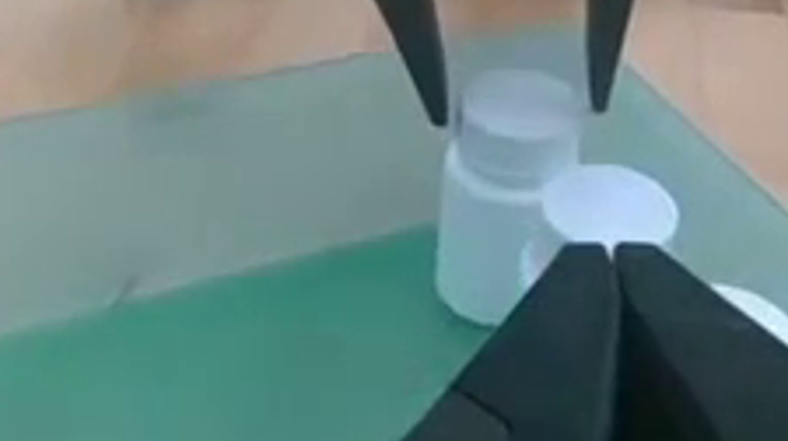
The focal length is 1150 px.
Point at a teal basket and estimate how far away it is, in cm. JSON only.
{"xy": [61, 320], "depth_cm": 33.4}
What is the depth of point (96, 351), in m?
0.33
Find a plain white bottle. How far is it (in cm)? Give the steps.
Position in the image: (520, 120)
Edge pixels: (470, 321), (533, 70)
Size in pixels = √((533 − 470)² + (321 − 70)²) = 259 px
Real size ≈ 7.9 cm
Depth = focal length × real size / size in pixels = 1150 × 7.9 / 259 = 35.1 cm
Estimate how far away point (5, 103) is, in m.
0.42
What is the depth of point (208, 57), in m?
0.47
